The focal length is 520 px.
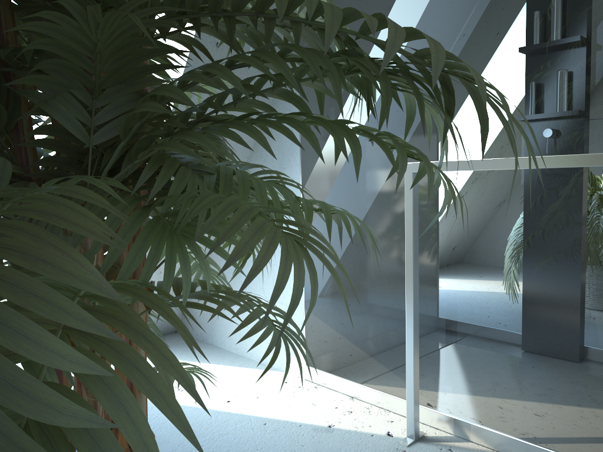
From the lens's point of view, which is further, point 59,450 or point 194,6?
point 194,6

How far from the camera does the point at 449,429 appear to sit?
166 centimetres

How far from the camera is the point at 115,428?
2.20 ft

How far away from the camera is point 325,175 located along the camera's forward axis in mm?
1973

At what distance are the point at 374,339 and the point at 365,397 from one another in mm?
227

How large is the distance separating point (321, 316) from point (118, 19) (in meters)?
1.69

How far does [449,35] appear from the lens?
1.56 m

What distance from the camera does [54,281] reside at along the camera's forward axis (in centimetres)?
49

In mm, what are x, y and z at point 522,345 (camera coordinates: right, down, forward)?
(624, 338, 1474)

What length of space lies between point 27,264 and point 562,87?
1.40 meters

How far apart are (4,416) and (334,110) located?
1797 millimetres

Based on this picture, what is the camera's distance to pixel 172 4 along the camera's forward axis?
1.82 feet

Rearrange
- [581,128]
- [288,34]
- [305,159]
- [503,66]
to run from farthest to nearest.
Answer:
[305,159], [503,66], [581,128], [288,34]

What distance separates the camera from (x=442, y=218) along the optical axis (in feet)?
5.34

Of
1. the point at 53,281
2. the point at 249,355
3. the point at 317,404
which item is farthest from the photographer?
the point at 249,355

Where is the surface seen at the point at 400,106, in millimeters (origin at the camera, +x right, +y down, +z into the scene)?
(107, -129, 563)

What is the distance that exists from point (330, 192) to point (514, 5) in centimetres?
86

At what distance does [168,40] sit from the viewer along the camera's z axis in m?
1.88

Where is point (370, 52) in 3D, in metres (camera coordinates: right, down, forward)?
(0.24, -0.59, 1.78)

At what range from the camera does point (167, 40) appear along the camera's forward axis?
1.89 meters

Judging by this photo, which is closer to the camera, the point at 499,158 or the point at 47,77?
the point at 47,77

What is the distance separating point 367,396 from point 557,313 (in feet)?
2.54

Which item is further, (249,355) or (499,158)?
(249,355)
